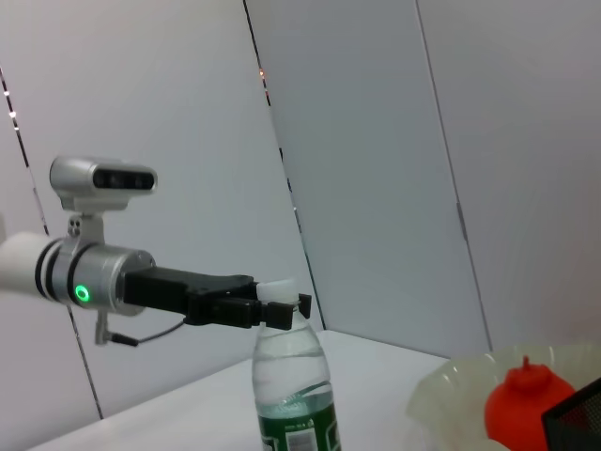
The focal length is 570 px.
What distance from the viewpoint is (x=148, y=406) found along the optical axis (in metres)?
0.873

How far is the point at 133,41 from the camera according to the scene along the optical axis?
90.2 cm

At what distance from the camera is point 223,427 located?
732mm

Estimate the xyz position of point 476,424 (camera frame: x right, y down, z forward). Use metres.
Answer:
(0.166, 0.193, 0.562)

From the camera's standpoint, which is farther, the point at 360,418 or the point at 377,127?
the point at 377,127

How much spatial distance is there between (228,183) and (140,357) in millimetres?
317

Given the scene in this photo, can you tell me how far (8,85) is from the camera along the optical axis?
0.822 metres

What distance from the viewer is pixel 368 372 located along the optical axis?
0.794 metres

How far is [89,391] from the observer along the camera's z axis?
2.867 ft

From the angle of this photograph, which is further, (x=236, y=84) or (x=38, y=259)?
(x=236, y=84)

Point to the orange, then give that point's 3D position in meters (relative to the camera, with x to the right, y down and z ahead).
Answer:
(521,403), at (0.187, 0.154, 0.501)

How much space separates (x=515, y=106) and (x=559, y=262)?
0.540 feet

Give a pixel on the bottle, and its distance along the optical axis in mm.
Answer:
(293, 387), 436 mm

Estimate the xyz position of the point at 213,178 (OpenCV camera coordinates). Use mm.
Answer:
(-158, -81, 962)

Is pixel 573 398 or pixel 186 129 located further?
pixel 186 129

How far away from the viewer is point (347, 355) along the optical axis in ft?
2.903

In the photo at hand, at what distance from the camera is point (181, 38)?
3.078ft

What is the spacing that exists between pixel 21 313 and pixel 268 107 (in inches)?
20.25

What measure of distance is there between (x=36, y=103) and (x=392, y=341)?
0.638 metres
